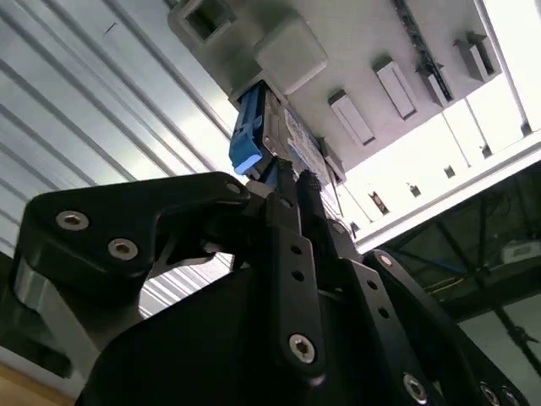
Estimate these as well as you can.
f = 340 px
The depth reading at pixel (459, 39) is twenty-eight centimetres.
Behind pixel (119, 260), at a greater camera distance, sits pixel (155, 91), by twenty-five centimetres.
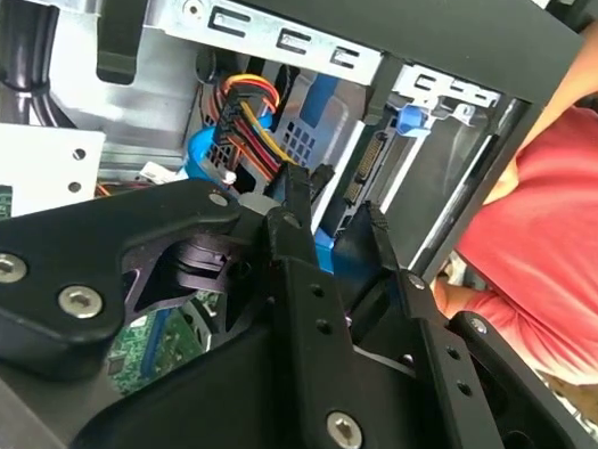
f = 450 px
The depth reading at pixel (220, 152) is twenty-eight centimetres.
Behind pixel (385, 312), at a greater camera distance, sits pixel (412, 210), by seventeen centimetres.
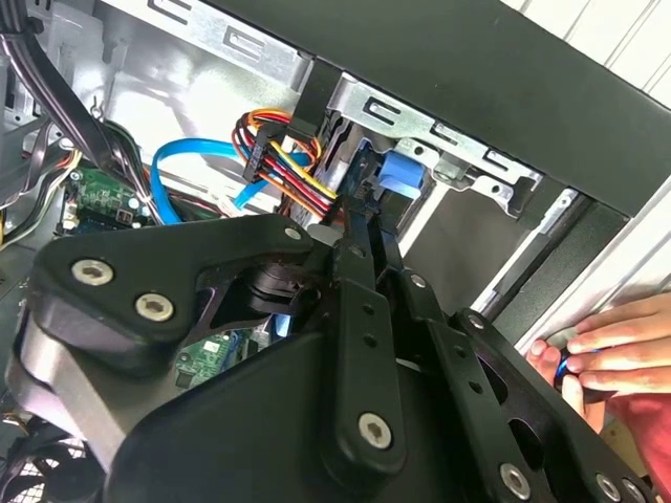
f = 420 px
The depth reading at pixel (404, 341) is eleven centimetres.
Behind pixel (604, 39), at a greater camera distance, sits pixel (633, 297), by twelve centimetres.
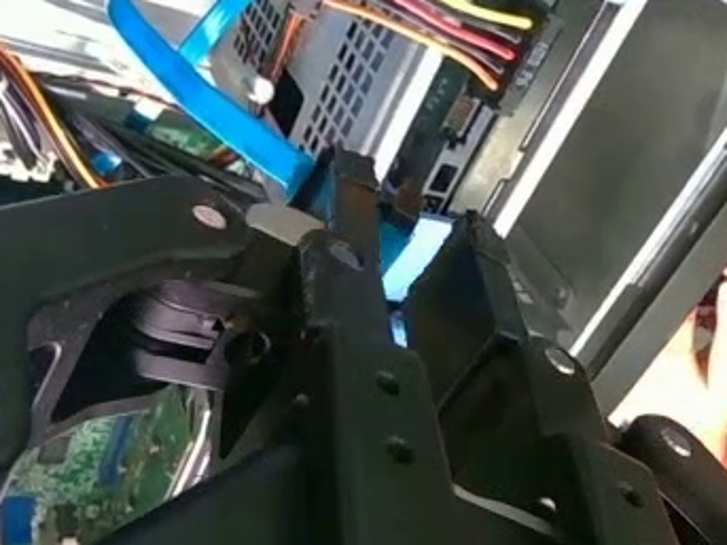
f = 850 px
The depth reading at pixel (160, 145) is twenty-eight centimetres.
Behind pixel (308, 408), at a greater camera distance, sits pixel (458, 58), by nine centimetres.
